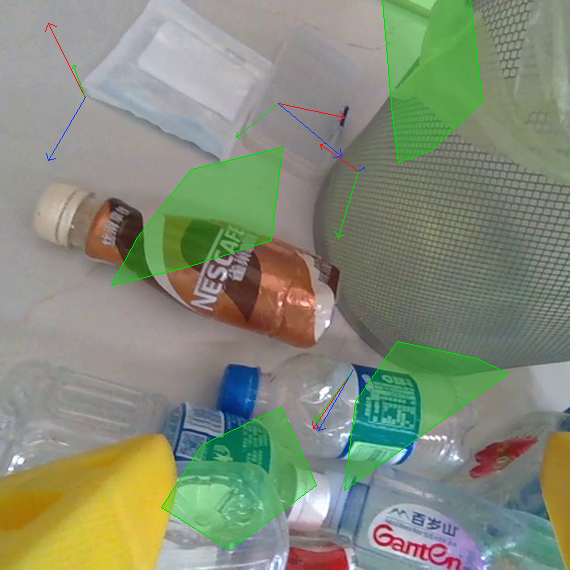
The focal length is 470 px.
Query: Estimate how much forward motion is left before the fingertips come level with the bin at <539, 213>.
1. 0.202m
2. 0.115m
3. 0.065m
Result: 2
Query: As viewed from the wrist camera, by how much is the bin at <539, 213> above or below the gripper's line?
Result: up 0.015m
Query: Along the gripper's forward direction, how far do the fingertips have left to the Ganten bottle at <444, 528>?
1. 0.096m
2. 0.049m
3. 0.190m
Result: 1
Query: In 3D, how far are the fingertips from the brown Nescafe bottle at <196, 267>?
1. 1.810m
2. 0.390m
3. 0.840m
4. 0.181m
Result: 4
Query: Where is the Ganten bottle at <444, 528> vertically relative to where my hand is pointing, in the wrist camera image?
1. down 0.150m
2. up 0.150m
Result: 1
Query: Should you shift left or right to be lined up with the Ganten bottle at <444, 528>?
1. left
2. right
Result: 2
